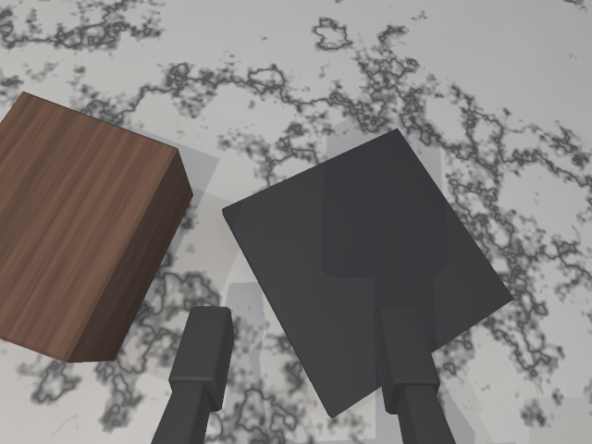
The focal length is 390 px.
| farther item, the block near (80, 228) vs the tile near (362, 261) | tile |
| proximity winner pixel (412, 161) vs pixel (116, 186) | pixel (116, 186) |
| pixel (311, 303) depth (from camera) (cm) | 12.3 |
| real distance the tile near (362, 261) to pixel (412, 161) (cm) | 4.3 |
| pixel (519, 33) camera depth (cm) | 17.9 |
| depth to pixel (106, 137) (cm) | 10.2 |
